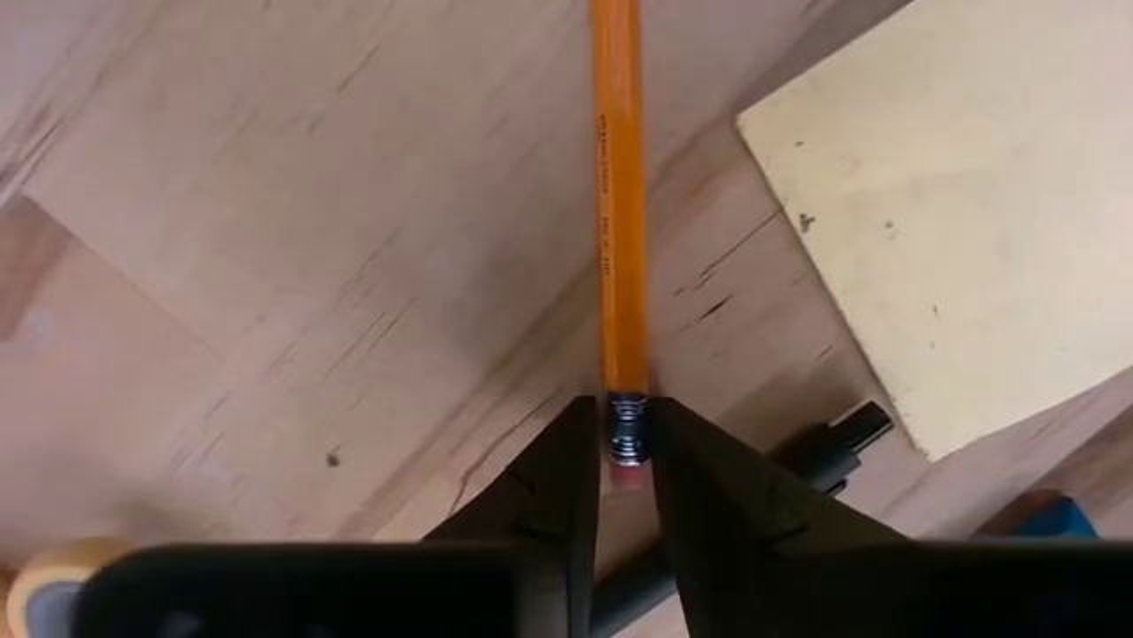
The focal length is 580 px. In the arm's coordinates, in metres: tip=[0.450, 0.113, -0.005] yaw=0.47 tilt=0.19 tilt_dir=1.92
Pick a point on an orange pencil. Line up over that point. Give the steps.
Orange pencil: at (618, 213)
Spot straight below the gripper: (632, 418)
Offset right in the image: about -0.003 m
Offset up in the image: about 0.038 m
Image right, in the arm's axes = (cos(yaw), sin(yaw)) = (cos(0.47), sin(0.47)) = (0.892, 0.453)
Image up, in the arm's axes = (-sin(yaw), cos(yaw)) = (-0.453, 0.892)
Move = offset right * image right + offset up * image up = -0.003 * (0.892, 0.453) + 0.038 * (-0.453, 0.892) = (-0.020, 0.033) m
Target = tip + move = (0.450, 0.113) + (-0.020, 0.033) = (0.430, 0.146) m
Distance to move = sqrt((-0.020)^2 + 0.033^2) = 0.039 m
Lined up already (within 0.02 m)? 0.039 >= 0.02, so no
